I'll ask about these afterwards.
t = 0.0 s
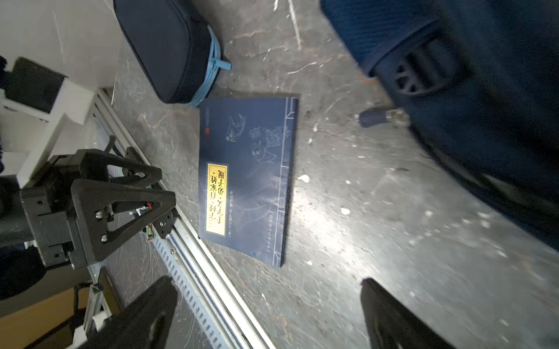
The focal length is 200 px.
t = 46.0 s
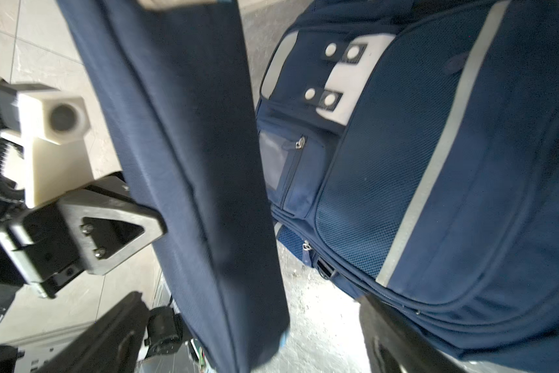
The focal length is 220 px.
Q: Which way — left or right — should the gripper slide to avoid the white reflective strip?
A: Left.
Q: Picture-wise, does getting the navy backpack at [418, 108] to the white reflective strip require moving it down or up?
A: Up.
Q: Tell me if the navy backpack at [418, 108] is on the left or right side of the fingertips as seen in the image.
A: Right.
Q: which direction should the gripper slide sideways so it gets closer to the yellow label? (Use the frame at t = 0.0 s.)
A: Left.
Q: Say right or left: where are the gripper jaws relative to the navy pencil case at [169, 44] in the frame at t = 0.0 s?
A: Right.
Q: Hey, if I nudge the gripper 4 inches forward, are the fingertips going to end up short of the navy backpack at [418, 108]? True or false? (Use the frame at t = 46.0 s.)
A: True.
